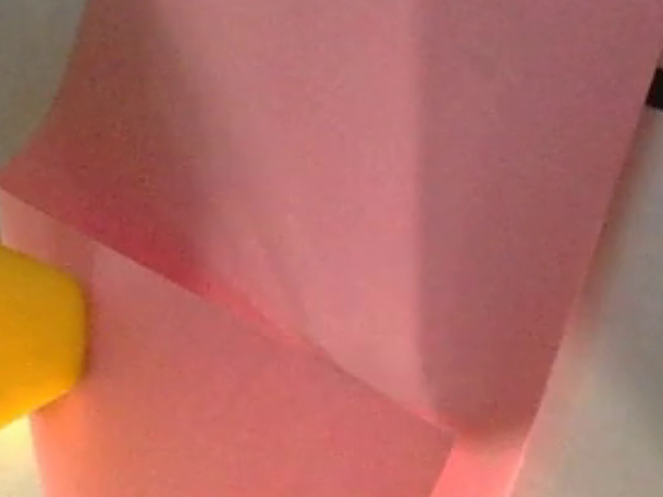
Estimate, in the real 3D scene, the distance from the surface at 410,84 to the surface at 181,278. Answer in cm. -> 4.4 cm
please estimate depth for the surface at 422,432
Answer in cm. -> 11.0 cm
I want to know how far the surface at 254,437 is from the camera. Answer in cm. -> 12.4 cm
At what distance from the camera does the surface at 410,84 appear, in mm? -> 117 mm
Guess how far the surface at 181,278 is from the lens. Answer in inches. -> 5.4 in
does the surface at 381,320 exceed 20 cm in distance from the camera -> nope
